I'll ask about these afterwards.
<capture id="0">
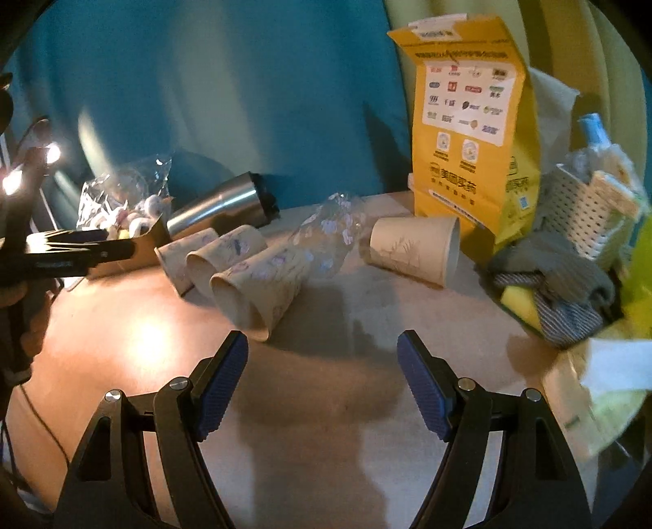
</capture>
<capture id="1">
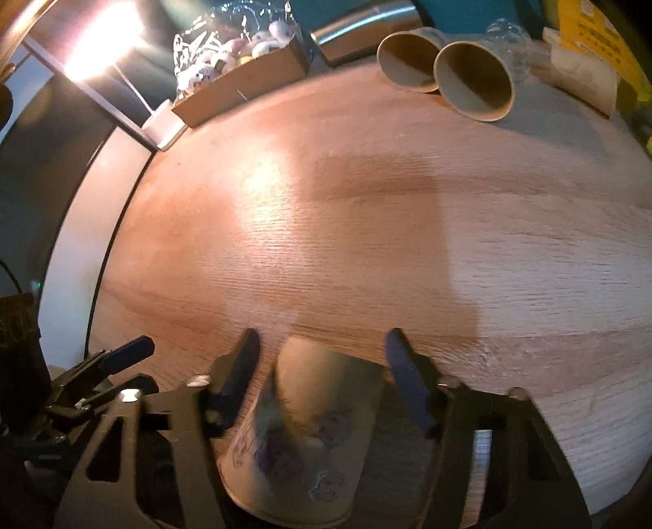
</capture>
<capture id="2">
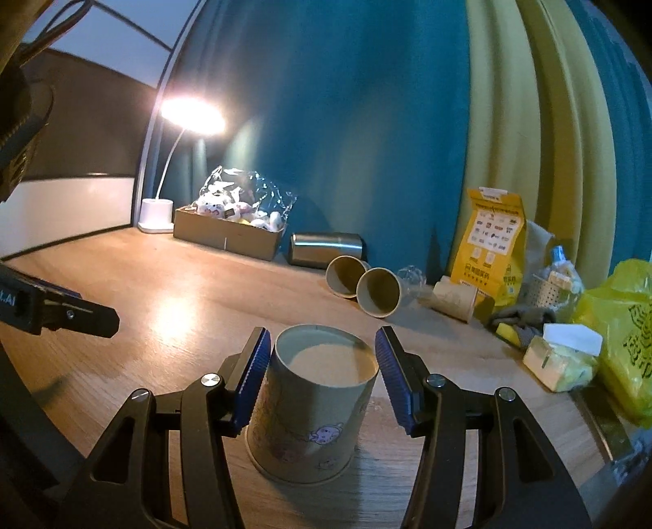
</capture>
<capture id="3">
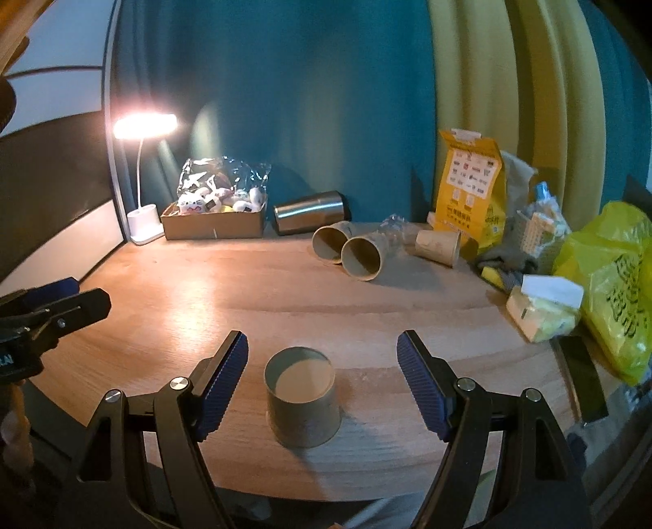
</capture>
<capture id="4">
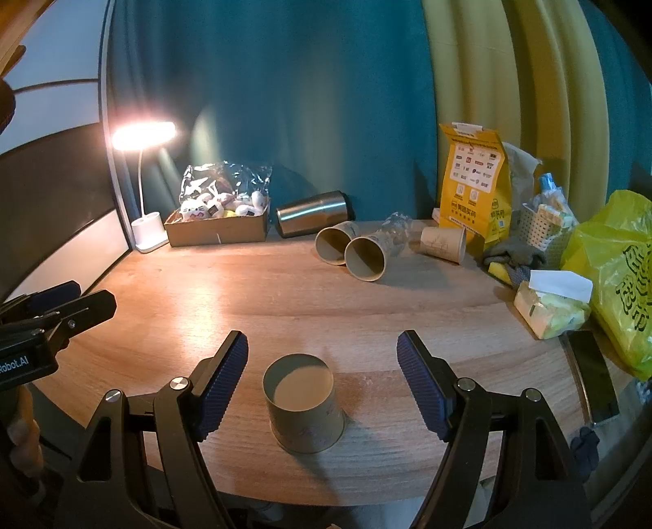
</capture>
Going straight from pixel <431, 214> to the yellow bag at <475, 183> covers 244 millimeters.
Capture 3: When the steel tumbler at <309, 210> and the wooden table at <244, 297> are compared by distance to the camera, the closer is the wooden table.
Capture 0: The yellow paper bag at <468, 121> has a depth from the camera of 186 millimeters.
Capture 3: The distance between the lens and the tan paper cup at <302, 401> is 155 millimeters.
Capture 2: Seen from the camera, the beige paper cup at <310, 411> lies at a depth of 98 millimeters.
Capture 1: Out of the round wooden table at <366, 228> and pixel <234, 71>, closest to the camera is the round wooden table at <366, 228>.
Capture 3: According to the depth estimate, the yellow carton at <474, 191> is 420 millimeters from the camera.
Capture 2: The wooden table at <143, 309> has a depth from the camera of 233 millimeters.
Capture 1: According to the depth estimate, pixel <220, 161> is 288 millimeters from the camera.
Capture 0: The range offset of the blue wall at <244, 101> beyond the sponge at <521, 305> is 136 millimeters.
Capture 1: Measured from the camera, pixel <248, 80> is 297 millimeters away.
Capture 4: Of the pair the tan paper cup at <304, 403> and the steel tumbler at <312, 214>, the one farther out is the steel tumbler.
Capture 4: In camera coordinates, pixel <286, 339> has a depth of 312 millimeters.
